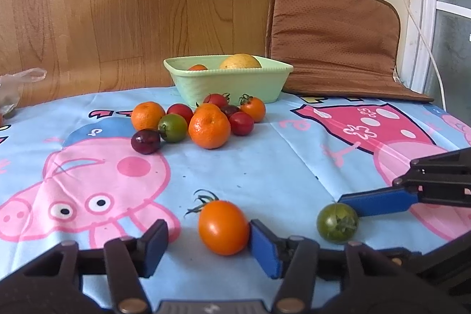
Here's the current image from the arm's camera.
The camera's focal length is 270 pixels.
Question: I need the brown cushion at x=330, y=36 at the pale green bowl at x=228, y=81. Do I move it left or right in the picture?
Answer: left

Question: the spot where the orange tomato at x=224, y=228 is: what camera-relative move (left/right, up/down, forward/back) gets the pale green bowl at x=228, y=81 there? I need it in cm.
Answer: 1.5 cm to the left, 13.9 cm down, 19.1 cm back

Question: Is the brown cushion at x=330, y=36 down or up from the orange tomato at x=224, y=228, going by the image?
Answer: up

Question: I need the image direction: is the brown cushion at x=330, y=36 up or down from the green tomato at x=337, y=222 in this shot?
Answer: up

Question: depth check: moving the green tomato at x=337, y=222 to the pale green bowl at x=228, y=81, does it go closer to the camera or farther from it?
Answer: farther

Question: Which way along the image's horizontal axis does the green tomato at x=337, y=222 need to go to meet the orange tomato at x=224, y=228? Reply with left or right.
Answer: left

